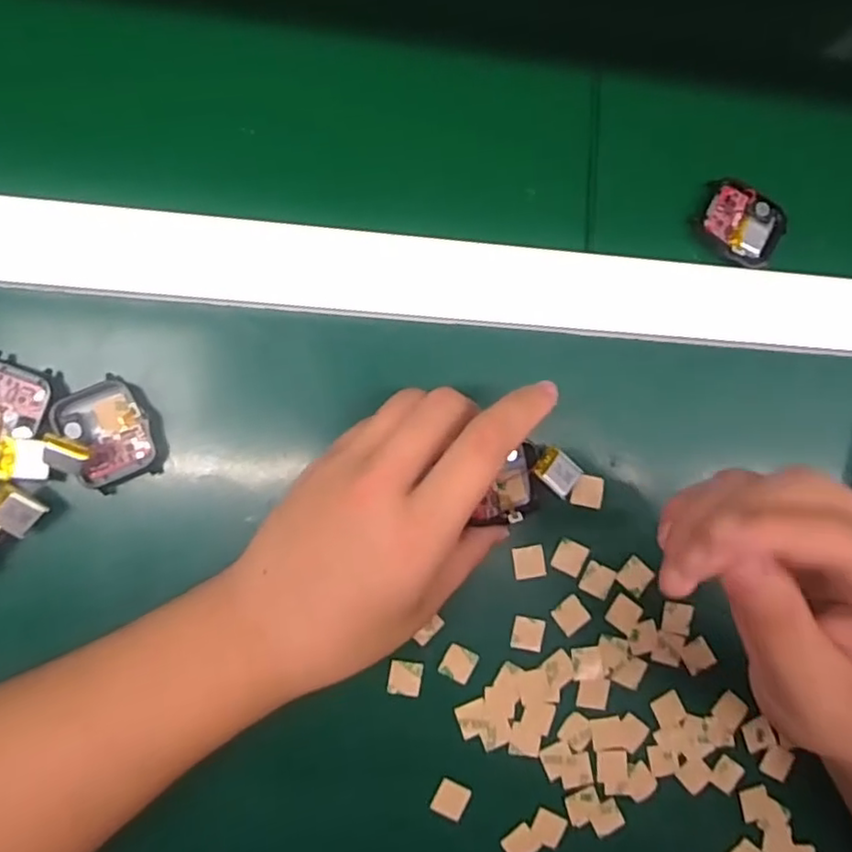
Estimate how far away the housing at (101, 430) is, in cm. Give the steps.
Edges: (85, 387), (129, 480)
Actual span ≈ 4.6 cm
Span in pixels = √((129 - 85)² + (480 - 387)²) = 103 px
Focal length ≈ 650 px
Depth = focal length × actual span / span in pixels = 650 × 4.6 / 103 = 29.0 cm
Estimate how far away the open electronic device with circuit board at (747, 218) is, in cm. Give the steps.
Edges: (708, 187), (785, 231)
Actual span ≈ 4.7 cm
Span in pixels = √((785 - 708)² + (231 - 187)²) = 89 px
Depth = focal length × actual span / span in pixels = 650 × 4.7 / 89 = 34.3 cm
